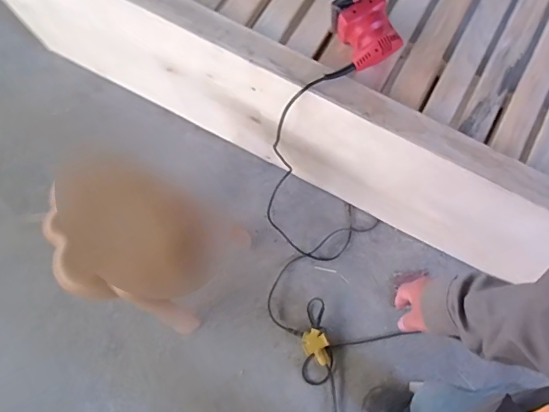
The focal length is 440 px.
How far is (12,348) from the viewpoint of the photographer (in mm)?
1458

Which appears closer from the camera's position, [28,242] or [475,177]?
[475,177]

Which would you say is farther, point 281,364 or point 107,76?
point 107,76

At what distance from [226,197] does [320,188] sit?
290mm

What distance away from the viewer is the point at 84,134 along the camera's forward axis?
5.394 feet

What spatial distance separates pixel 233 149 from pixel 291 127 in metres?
0.454

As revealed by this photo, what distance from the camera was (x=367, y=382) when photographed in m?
1.240

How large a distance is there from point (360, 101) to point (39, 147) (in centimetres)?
120.0

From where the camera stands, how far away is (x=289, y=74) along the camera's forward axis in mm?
896

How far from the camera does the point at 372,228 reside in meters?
1.363

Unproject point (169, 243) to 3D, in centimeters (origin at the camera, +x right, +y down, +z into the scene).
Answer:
(-30.4, 11.3, 135.8)

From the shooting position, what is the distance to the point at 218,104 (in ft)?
4.077

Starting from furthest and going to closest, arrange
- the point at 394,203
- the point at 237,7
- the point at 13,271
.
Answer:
the point at 13,271 > the point at 394,203 > the point at 237,7

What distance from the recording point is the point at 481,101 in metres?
0.869

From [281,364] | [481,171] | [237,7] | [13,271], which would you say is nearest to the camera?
[481,171]

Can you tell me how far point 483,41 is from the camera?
0.899 metres

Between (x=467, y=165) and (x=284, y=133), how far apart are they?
1.581ft

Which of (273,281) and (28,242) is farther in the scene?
(28,242)

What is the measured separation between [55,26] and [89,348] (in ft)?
3.157

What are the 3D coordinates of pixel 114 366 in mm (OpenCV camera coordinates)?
(-450, 465, 1335)

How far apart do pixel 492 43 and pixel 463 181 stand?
317 millimetres

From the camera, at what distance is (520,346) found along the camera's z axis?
0.409 meters

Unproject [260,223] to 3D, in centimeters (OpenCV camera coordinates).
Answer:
(-3.6, 5.5, 137.4)
